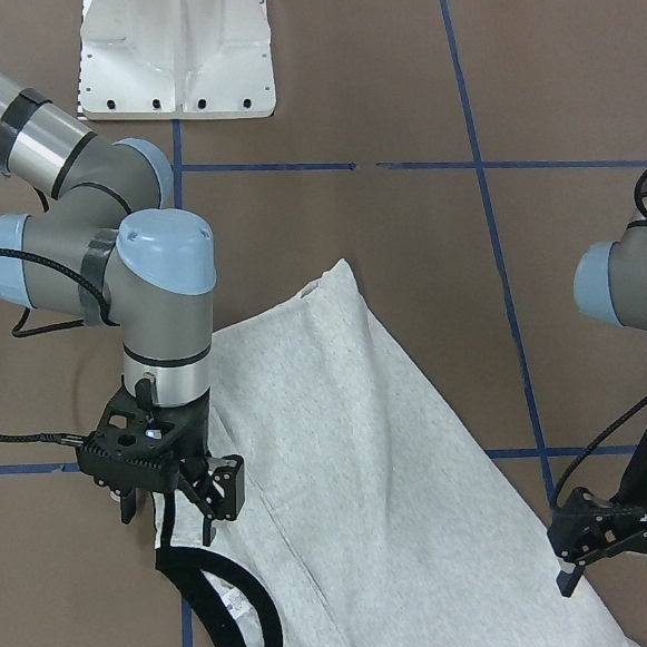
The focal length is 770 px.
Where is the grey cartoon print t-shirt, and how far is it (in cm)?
(404, 609), 77.0 cm
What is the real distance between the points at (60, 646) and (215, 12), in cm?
77.9
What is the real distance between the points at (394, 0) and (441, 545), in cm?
80.3
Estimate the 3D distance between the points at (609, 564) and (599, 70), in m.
0.715
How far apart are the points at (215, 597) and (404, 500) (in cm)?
22.5
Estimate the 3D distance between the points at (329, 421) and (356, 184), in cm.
33.9
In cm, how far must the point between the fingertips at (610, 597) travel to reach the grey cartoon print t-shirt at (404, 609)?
18.9
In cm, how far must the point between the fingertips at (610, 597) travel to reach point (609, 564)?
12.7
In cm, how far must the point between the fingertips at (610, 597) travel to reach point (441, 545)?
16.8
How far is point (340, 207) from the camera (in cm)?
98.1
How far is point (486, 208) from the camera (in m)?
1.002
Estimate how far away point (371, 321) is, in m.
0.899
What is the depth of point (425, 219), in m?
0.982
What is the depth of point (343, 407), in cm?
85.9
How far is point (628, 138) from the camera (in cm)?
106.2
